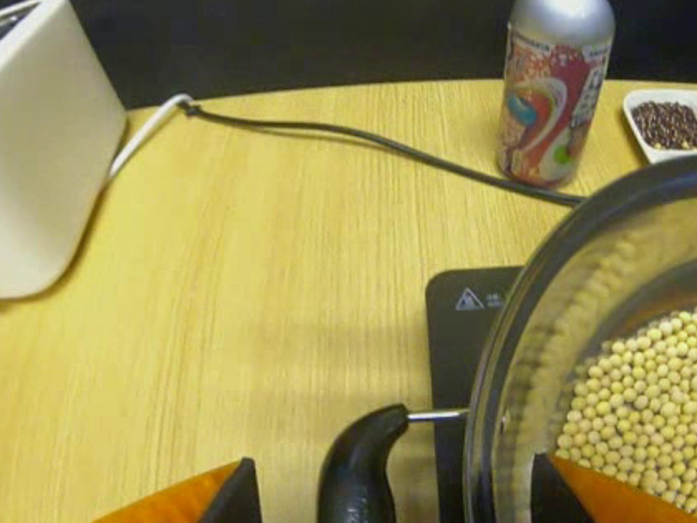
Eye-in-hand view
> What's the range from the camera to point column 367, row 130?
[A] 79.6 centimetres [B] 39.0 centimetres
[B]
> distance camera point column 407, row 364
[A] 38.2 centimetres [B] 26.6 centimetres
[B]
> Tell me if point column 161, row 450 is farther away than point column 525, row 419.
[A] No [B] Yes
[B]
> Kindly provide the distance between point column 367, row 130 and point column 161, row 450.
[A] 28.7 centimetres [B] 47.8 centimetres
[A]
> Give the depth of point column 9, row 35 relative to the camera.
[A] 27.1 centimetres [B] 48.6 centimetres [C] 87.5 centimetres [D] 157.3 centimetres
[A]
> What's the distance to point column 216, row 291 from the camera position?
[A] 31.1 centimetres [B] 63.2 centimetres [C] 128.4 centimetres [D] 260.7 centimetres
[A]
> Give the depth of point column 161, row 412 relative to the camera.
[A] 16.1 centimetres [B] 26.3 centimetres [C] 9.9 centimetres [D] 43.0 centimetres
[B]
